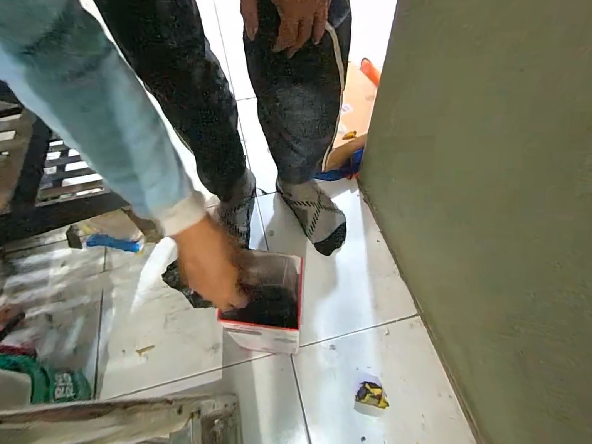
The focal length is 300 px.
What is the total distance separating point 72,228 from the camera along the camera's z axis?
2.516 feet

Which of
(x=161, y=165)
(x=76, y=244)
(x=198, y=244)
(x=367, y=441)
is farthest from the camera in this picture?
(x=76, y=244)

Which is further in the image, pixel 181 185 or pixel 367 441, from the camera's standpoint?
pixel 367 441

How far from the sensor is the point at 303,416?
0.56m

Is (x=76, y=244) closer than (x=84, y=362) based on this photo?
No

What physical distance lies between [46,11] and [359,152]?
65.7 centimetres

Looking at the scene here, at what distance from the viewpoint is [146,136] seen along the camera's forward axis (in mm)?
315

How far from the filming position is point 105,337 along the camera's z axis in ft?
2.12

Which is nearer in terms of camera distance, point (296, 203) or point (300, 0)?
point (300, 0)

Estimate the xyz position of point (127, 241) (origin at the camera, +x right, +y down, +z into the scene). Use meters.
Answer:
(-0.427, 0.050, 0.759)

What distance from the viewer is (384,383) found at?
0.58 metres

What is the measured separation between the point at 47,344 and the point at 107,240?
254 millimetres

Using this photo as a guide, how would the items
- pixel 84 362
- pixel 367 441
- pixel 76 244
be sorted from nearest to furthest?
pixel 367 441, pixel 84 362, pixel 76 244

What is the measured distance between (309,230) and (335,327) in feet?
0.75

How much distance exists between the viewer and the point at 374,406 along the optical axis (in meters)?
0.56

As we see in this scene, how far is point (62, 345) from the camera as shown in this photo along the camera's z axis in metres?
0.62

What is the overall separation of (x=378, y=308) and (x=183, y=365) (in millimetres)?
421

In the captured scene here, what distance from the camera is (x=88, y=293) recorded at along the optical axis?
27.24 inches

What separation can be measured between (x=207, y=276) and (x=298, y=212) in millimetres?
373

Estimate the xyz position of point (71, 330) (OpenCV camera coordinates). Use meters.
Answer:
(-0.481, 0.231, 0.639)

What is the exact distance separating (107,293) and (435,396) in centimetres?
73.2

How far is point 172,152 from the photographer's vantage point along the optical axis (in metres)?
0.34

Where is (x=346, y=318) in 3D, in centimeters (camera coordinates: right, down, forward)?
(10.9, 20.9, 64.6)
